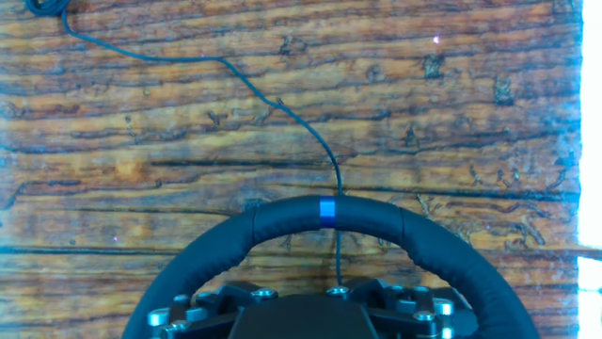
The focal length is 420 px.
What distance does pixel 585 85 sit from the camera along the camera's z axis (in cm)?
45.3

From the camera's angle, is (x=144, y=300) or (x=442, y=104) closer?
(x=144, y=300)

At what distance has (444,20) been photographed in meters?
0.448

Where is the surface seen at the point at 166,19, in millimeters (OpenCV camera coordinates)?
(-144, -163, 444)

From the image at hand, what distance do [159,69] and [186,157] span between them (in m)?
0.096

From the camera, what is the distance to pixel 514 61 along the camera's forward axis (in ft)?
1.478

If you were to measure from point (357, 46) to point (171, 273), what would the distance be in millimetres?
290

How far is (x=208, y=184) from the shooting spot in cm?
44.9

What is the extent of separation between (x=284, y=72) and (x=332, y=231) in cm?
17.6

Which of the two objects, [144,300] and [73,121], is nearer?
[144,300]

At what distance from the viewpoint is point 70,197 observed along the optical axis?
1.465 feet

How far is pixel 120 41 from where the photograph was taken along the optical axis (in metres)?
0.444

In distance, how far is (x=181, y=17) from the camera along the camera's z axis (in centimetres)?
44.4

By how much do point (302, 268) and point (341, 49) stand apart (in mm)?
236

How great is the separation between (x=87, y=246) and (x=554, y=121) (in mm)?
510

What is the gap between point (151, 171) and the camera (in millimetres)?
448

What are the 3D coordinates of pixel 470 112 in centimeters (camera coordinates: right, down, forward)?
(17.6, -6.7, 45.1)

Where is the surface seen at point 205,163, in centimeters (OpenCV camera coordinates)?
(-10.5, -1.3, 44.8)

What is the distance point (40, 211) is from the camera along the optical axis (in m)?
0.446

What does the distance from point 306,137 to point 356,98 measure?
0.067m
